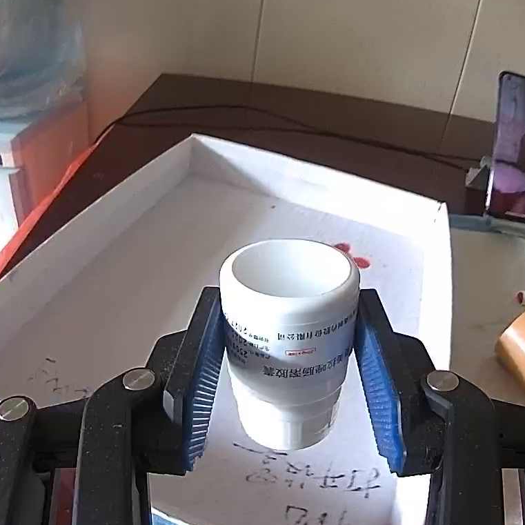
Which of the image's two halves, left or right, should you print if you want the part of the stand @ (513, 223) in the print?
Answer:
right
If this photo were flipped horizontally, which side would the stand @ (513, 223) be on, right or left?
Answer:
left
